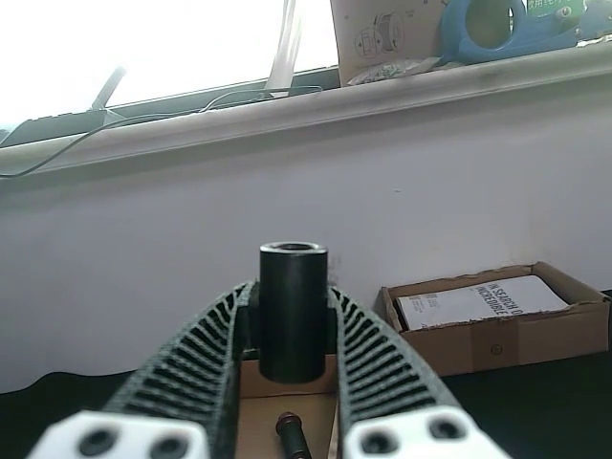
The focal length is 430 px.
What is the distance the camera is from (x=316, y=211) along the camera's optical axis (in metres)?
0.484

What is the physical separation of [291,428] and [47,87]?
658mm

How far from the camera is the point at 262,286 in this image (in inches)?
5.03

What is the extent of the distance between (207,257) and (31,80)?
18.43 inches

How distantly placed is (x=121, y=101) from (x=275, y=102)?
1.247 ft

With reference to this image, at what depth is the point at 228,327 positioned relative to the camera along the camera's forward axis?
0.113 m

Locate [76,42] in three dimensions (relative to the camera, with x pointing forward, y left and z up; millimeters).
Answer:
(678, 354, 283)

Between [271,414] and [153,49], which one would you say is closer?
[271,414]

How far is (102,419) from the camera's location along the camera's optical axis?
0.077 metres

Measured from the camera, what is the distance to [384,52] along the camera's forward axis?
44.6 cm

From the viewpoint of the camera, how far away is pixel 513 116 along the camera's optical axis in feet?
1.507

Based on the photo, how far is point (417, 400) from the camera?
8.6cm

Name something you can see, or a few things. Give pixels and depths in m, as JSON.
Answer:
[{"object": "black sleeve", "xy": [293, 335], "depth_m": 0.124}]

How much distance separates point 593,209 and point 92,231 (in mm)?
560

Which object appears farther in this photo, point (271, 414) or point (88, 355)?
point (88, 355)

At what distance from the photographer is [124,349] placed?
52.6 centimetres

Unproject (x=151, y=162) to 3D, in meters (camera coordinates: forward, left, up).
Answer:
(0.472, 0.165, 0.068)

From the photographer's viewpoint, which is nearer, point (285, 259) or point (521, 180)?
point (285, 259)
